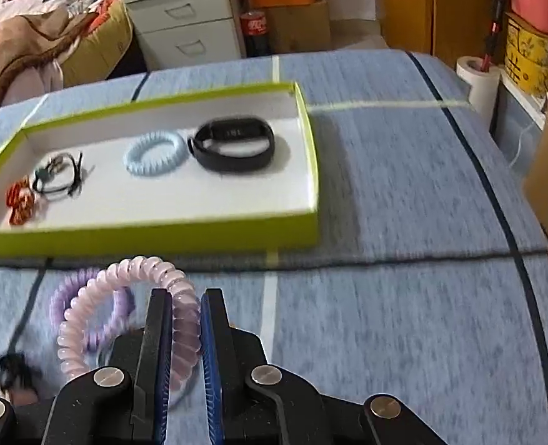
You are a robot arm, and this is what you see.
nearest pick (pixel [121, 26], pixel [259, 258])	Pixel [259, 258]
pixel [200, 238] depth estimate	8.5 in
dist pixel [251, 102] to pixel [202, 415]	9.6 in
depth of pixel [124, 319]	7.8 in
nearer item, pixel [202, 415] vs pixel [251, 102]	Pixel [202, 415]
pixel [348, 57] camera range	15.4 in
